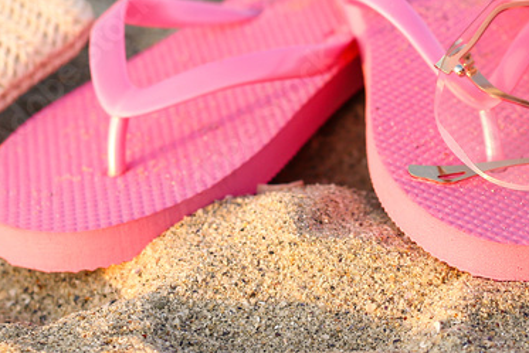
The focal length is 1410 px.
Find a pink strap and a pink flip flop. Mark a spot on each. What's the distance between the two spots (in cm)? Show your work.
Pink strap: at (195, 78), depth ≈ 43.4 cm
Pink flip flop: at (402, 40), depth ≈ 46.5 cm
Difference across the image ≈ 6.6 cm
Depth difference = 46.5 − 43.4 = 3.1 cm
Total distance = √(difference across the image² + depth difference²) = √(6.6² + 3.1²) = 7.3 cm
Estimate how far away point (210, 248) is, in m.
0.413
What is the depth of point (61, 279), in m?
0.432
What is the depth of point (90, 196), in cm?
42.9
